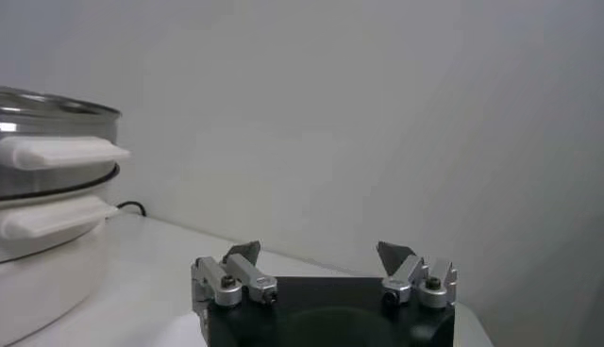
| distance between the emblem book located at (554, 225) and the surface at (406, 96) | Emblem book not found. |
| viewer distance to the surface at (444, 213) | 20.0 inches. |
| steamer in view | Yes. |
